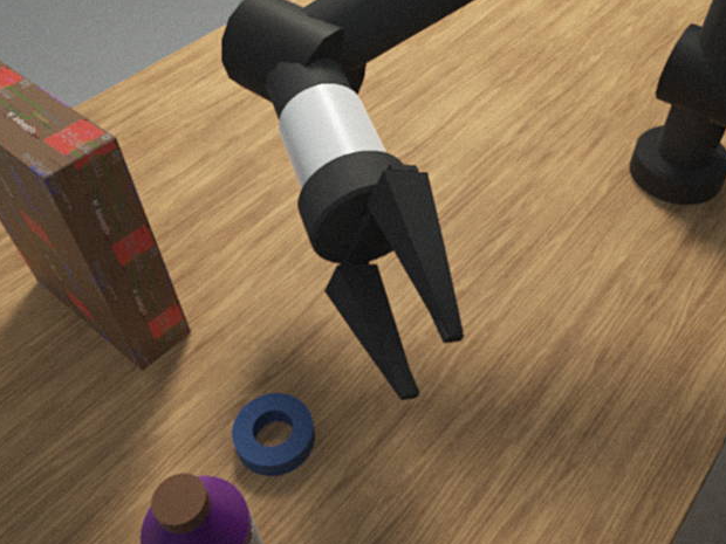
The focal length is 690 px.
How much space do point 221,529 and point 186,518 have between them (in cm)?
3.1

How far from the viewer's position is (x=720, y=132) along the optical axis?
2.228ft

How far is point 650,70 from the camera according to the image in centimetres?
89.0

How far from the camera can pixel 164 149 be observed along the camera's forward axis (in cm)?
80.8

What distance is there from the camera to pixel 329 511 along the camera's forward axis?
52.3cm

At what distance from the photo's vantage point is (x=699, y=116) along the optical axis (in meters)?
0.66

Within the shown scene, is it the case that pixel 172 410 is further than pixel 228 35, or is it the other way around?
pixel 172 410

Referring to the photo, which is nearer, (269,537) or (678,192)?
(269,537)

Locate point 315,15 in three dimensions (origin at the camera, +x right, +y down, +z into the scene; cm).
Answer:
(-3.5, -19.1, 52.0)

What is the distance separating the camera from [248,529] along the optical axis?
423 mm

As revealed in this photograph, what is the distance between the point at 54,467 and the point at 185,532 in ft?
0.71

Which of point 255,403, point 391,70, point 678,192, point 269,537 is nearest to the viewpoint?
point 269,537

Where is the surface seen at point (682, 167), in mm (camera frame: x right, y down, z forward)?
(338, -111, 712)

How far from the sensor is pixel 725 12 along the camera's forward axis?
23.55 inches

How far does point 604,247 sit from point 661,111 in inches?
10.04

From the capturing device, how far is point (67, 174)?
0.45m

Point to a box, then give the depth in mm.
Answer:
[63,202], 462 mm

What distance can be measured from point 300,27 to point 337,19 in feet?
0.09
